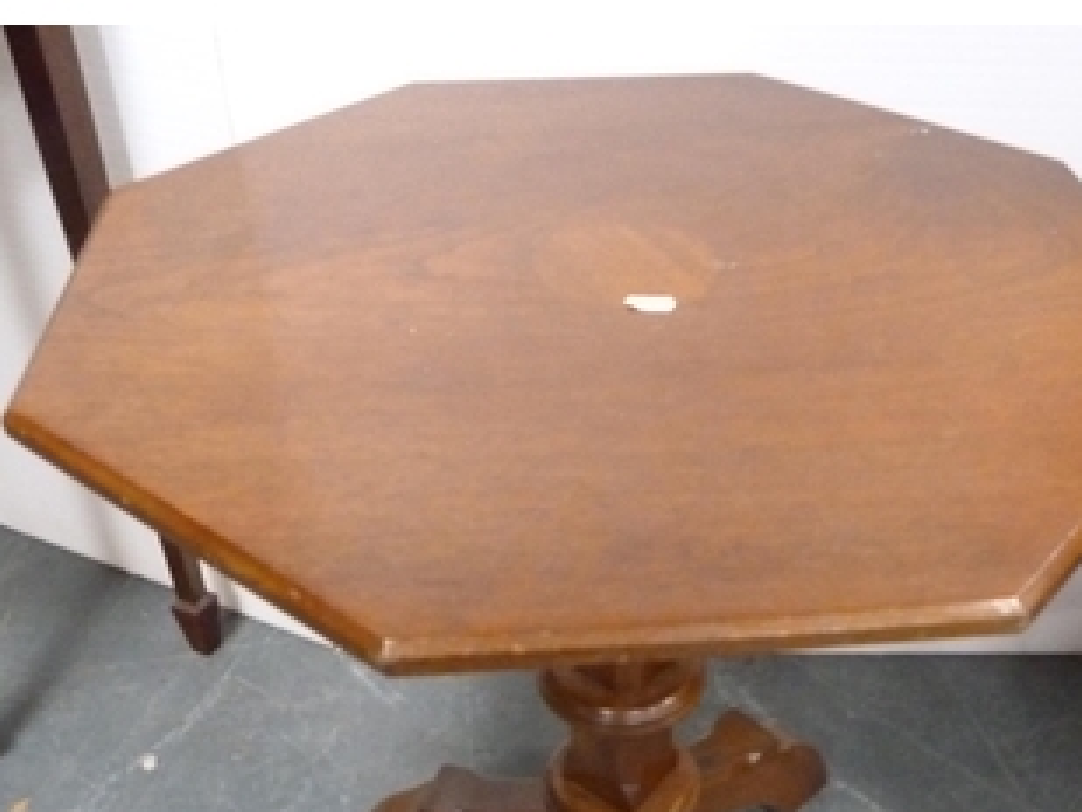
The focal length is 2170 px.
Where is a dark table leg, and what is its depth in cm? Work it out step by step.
Location: (82, 208)
Edges: (33, 26), (208, 649)
Apparent size = √((208 − 33)² + (649 − 26)²) = 647 px
Real size ≈ 34.9 cm
Distance from the camera = focal length × real size ÷ apparent size = 2170 × 34.9 ÷ 647 = 117.1 cm
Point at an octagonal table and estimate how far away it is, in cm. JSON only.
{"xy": [618, 435], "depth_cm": 88.0}
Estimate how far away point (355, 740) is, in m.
1.36
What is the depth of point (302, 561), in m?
0.83
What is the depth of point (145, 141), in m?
1.23
